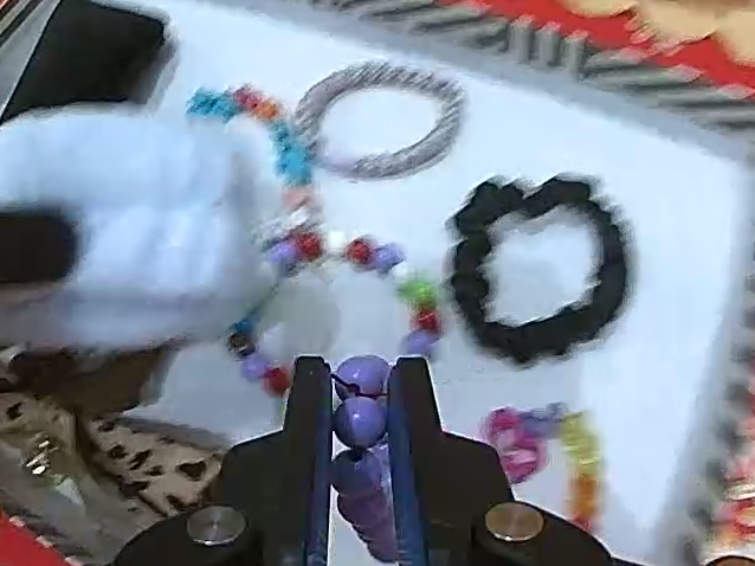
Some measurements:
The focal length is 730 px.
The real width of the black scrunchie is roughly 60 mm.
